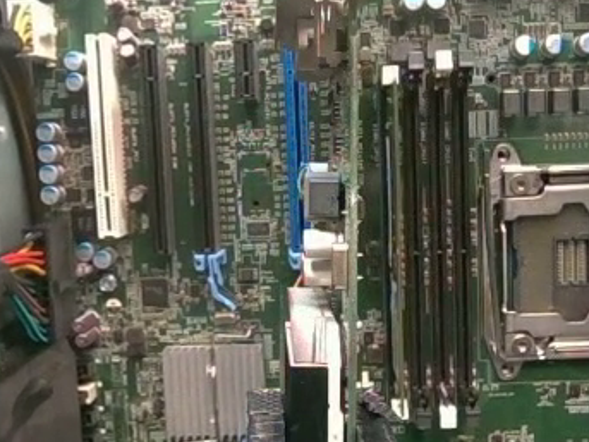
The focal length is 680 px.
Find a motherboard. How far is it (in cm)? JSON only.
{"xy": [567, 298], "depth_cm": 29.1}
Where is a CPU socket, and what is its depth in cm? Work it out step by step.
Location: (574, 229)
Endpoints: (570, 165), (575, 358)
Apparent size = sqrt((575 - 570)^2 + (358 - 165)^2) = 193 px
True size ≈ 8.3 cm
Distance from the camera = focal length * true size / apparent size = 680 * 8.3 / 193 = 29.2 cm
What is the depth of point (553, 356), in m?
0.291
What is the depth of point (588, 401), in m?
0.297
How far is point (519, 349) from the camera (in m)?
0.291
